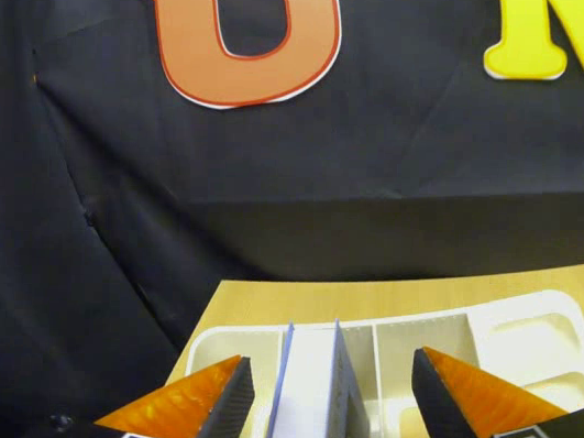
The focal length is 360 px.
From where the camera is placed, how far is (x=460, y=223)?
46.1 centimetres

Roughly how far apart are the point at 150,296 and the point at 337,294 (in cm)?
46.3

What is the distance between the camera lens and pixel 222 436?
0.094 m

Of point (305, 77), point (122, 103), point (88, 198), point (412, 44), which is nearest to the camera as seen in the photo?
point (412, 44)

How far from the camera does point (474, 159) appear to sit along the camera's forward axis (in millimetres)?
404

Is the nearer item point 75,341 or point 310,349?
point 310,349

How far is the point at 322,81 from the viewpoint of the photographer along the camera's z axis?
404mm

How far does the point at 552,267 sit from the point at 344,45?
52.5 cm

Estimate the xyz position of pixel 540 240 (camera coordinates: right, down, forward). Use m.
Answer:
(0.385, 0.042, 0.443)

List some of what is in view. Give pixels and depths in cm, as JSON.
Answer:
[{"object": "white bookshelf", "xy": [529, 347], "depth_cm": 22.3}, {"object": "white book", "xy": [309, 424], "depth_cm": 15.3}]

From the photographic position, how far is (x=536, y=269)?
48.3 cm

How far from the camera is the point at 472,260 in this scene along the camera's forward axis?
0.501m

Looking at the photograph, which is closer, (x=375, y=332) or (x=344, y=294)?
(x=375, y=332)

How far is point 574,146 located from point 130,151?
0.671 m

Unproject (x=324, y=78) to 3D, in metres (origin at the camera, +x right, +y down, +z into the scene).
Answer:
(0.038, -0.198, 0.401)

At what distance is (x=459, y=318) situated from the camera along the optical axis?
251 mm

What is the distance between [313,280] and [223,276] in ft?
0.606

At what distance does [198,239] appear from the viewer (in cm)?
62.6
